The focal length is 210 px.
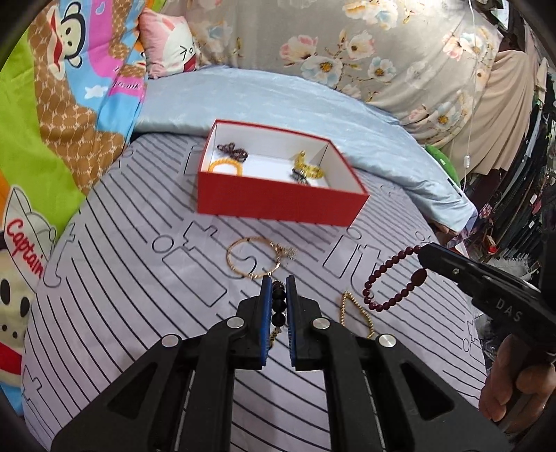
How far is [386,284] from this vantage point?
0.861 ft

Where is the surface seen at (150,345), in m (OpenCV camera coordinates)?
(-0.114, 0.107, 0.144)

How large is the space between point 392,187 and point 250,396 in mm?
519

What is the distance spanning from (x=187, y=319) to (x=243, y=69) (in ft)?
3.778

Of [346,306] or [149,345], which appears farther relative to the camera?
[346,306]

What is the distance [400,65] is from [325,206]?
119.5 centimetres

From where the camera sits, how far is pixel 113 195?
0.780ft

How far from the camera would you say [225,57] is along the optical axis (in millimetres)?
841

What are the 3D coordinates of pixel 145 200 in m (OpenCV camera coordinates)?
(-0.182, -0.034, 0.253)

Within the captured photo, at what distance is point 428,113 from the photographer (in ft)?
3.008

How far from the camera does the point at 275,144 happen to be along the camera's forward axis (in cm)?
39.2

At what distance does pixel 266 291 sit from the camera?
103mm

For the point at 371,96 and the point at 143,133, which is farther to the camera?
the point at 371,96

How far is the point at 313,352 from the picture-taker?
6.8cm

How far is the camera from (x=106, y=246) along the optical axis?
18.8 cm

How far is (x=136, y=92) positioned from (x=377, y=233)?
62.6 centimetres

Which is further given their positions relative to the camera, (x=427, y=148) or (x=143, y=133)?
(x=427, y=148)

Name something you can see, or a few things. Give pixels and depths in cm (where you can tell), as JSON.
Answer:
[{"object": "gold bead chain", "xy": [358, 309]}, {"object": "dark bead bracelet", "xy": [279, 306]}, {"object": "striped lilac sheet", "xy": [139, 278], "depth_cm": 18.2}, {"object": "rose-gold bangle", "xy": [254, 259]}, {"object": "clear yellow bead bracelet", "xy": [308, 167]}]
